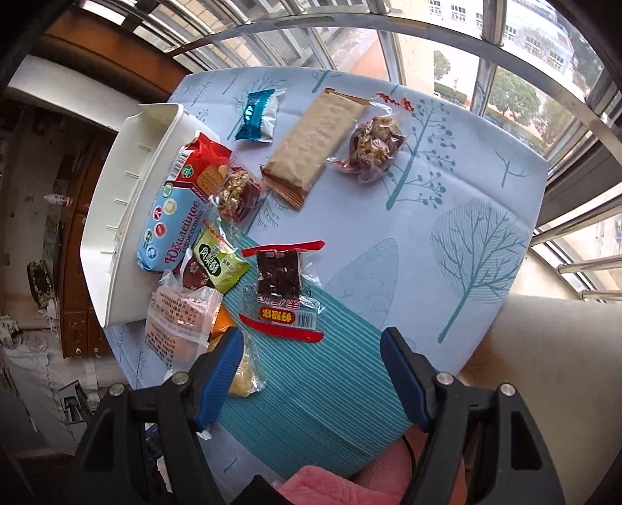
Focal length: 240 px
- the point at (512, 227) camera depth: 0.146 m
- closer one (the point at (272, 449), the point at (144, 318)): The point at (272, 449)
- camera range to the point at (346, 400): 0.193 m
